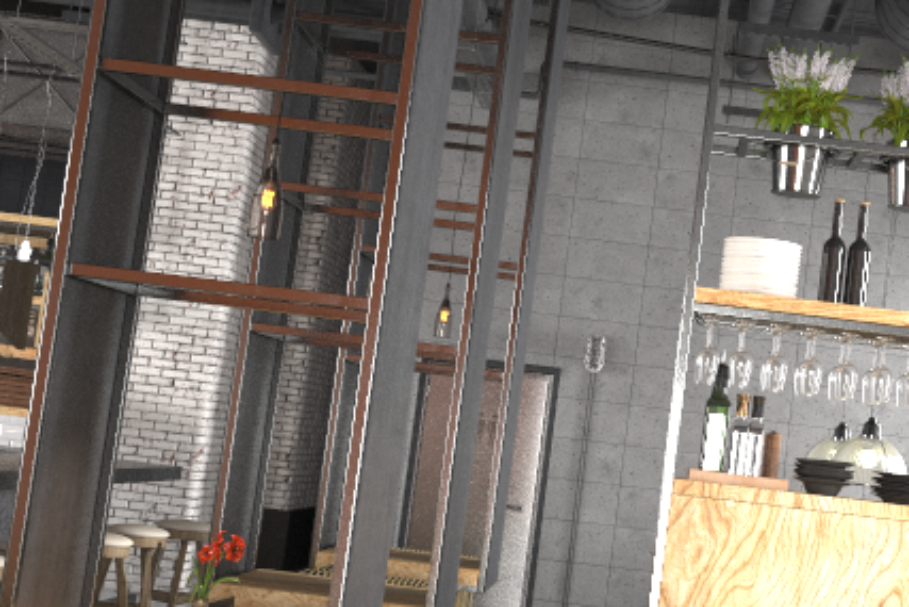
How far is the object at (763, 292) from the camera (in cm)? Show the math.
Edge pixels: (719, 291), (794, 286)
Actual span ≈ 31.9 cm
Span in pixels = sqrt((794 - 719)^2 + (291 - 286)^2) = 75 px
Focal length ≈ 1890 px
Distance = focal length * actual span / span in pixels = 1890 * 31.9 / 75 = 803.9 cm
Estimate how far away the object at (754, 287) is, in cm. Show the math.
Edge pixels: (720, 288), (797, 289)
Actual span ≈ 32.7 cm
Span in pixels = sqrt((797 - 720)^2 + (289 - 288)^2) = 77 px
Distance = focal length * actual span / span in pixels = 1890 * 32.7 / 77 = 802.6 cm
